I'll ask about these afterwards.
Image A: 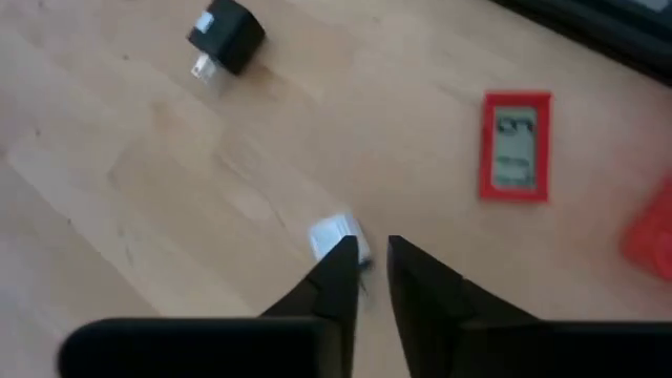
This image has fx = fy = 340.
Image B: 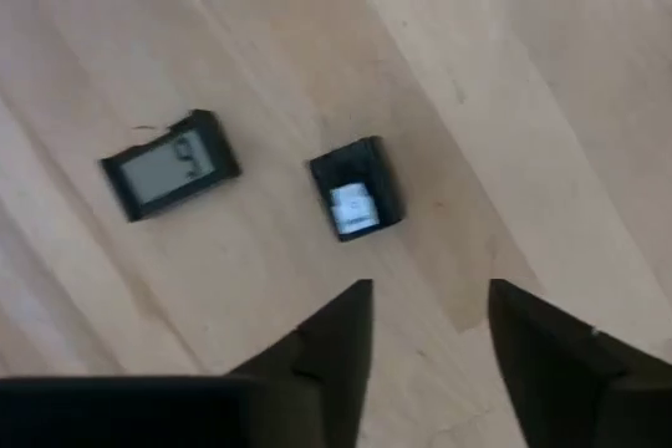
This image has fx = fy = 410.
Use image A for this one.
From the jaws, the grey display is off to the right as seen in the photo.
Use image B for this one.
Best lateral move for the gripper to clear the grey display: right.
